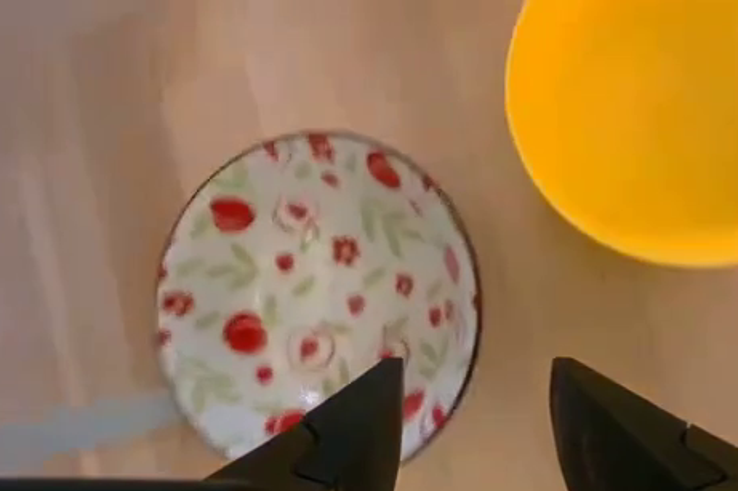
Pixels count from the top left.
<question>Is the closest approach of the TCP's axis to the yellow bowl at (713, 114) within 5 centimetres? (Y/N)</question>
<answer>N</answer>
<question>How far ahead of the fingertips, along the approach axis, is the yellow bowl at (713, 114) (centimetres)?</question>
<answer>12 centimetres</answer>
